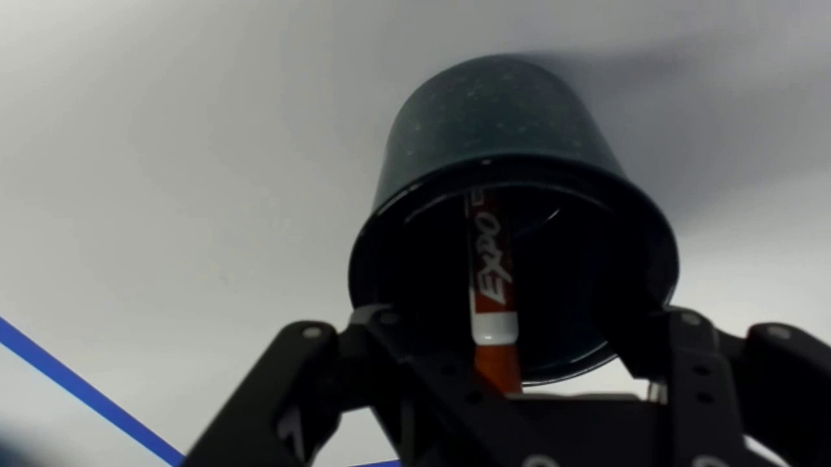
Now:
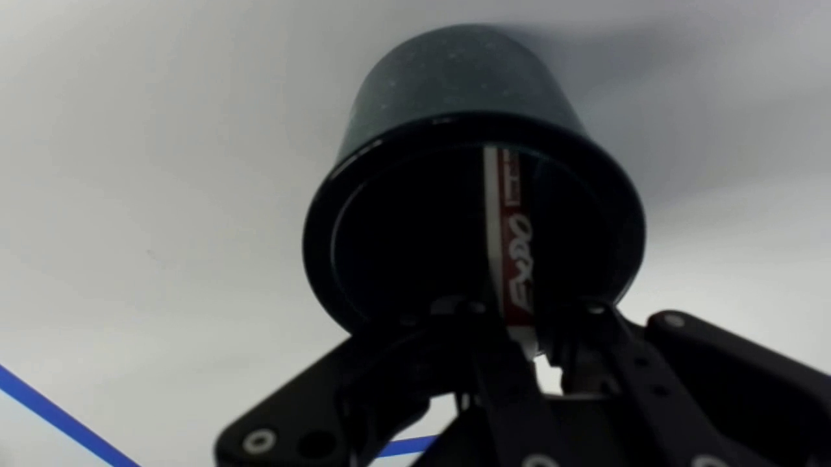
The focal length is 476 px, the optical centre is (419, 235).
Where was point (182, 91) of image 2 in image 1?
[252, 130]
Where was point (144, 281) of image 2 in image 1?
[217, 304]
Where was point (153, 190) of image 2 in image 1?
[226, 220]
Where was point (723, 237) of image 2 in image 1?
[787, 242]
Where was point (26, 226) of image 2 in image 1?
[114, 257]
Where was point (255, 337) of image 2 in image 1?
hidden
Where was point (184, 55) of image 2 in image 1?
[254, 98]
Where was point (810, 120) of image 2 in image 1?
out of view
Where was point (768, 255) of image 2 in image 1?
out of view
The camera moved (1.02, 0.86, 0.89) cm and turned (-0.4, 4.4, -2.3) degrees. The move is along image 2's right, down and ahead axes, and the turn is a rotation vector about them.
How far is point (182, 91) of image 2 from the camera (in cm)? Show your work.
Same point in image 1: (252, 130)
Lens distortion: small
Corrected for the turn = (252, 130) rotated by (0.4, -4.4, 2.3) degrees = (214, 116)
Shift in x = 214 - 182 = 32 px
Pixels from centre = 214 - 419 = -205 px
Depth = (focal length * move right - pixels from centre * move ahead) / shift = (476 * 1.02 - (-205) * 0.89) / 32 = (485.52 - (-182.45)) / 32 = 667.97 / 32 = 20.9 cm
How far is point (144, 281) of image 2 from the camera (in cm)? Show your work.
Same point in image 1: (217, 304)
Lens distortion: small
Corrected for the turn = (217, 304) rotated by (0.4, -4.4, 2.3) degrees = (170, 294)
Shift in x = 170 - 144 = 26 px
Pixels from centre = 170 - 419 = -249 px
Depth = (focal length * move right - pixels from centre * move ahead) / shift = (476 * 1.02 - (-249) * 0.89) / 26 = (485.52 - (-221.61)) / 26 = 707.13 / 26 = 27.2 cm
